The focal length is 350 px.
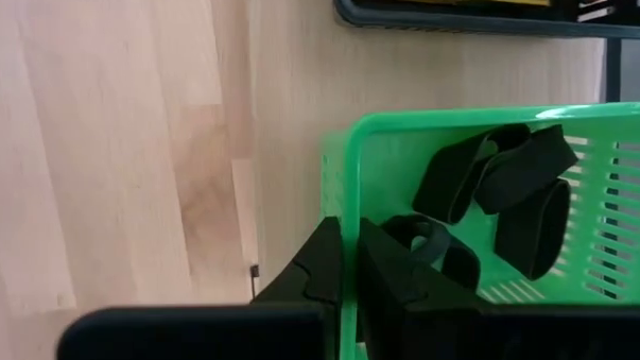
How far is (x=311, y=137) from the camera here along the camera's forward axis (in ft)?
1.012

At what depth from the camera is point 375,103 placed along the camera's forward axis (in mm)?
317

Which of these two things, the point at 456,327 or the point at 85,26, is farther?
the point at 85,26

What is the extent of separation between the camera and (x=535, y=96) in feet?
1.163

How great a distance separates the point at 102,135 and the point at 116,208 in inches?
2.37

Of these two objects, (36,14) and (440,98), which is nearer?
(36,14)

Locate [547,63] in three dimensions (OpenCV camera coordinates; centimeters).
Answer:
(23.4, -12.0, 35.3)

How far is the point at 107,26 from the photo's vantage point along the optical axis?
10.25 inches

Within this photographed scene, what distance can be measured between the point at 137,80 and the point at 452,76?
0.281m

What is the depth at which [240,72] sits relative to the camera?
11.31 inches

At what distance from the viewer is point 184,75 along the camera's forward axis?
27.8 centimetres

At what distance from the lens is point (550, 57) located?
0.352 m

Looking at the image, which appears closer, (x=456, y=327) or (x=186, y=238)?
(x=456, y=327)

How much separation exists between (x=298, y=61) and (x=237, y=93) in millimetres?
60

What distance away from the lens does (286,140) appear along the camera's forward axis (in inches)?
11.95

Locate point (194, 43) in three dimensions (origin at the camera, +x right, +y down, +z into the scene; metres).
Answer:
(-0.102, -0.111, 0.276)

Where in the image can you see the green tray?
[488, 123]

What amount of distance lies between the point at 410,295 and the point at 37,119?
312mm
